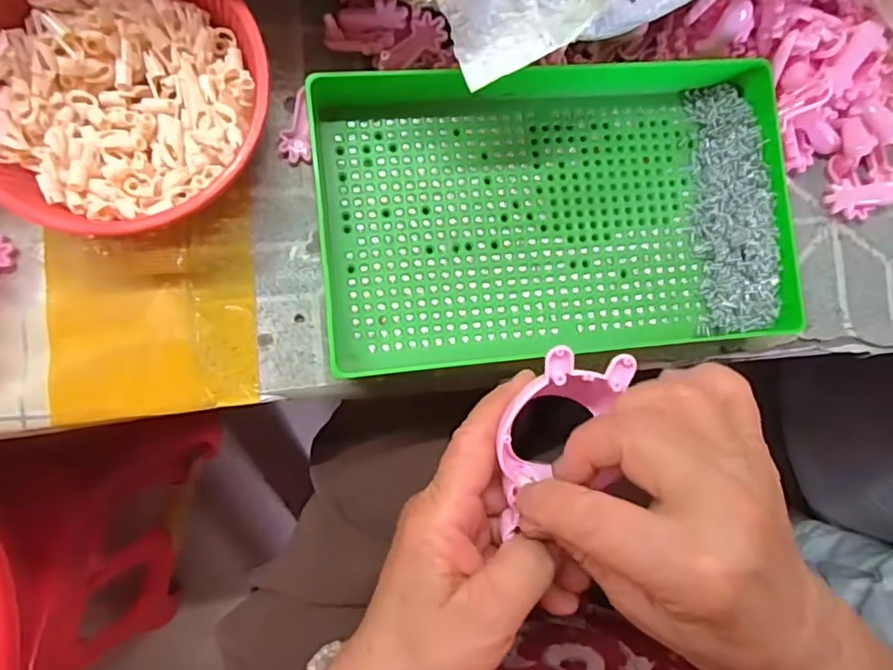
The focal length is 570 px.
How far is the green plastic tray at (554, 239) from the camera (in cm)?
30.2
